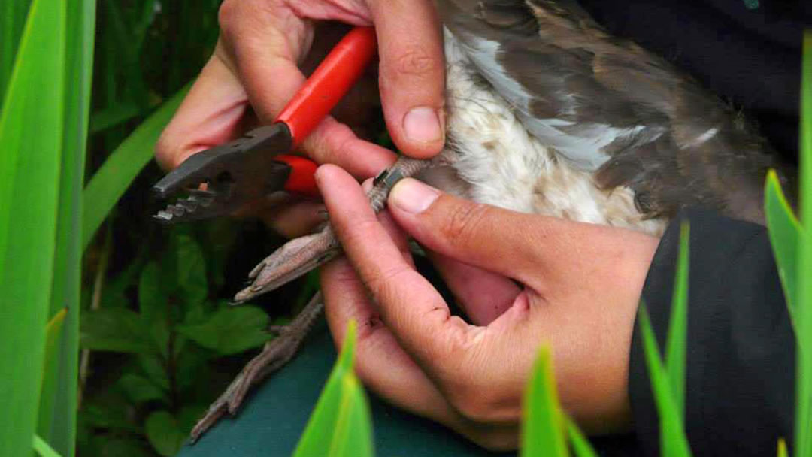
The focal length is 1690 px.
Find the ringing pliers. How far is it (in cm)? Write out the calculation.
Location: (266, 143)
Edge pixels: (162, 222), (375, 48)
Span in the image = √((375 - 162)² + (222 - 48)²) = 275 px
True span ≈ 9.8 cm
Distance from the camera = focal length · true span / span in the image = 1690 · 9.8 / 275 = 60.2 cm
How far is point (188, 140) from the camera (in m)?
0.692
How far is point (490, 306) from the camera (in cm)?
61.3
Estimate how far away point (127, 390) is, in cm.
76.5
